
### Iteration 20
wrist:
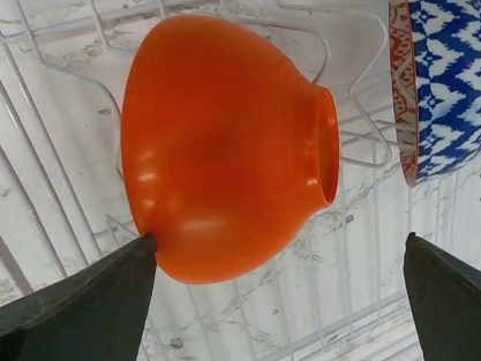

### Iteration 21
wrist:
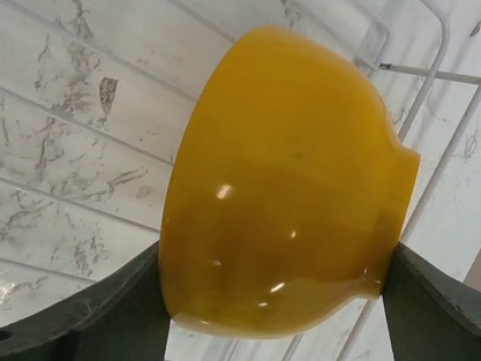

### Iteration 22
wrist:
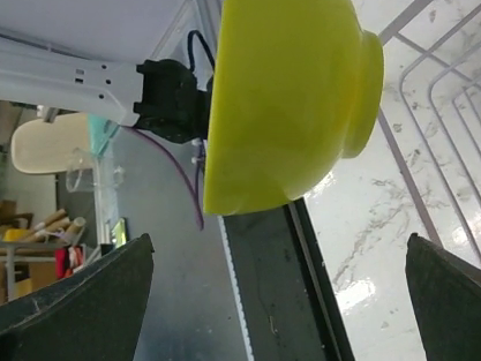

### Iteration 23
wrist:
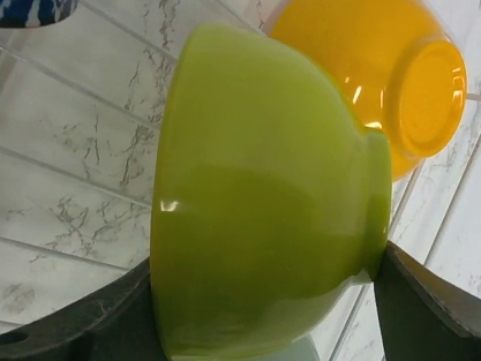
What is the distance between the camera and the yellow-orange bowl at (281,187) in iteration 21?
Depth: 11.5 cm.
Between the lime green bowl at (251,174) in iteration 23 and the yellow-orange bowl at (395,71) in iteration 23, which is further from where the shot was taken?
The yellow-orange bowl, it's more distant.
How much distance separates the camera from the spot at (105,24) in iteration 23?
About 19.0 cm.
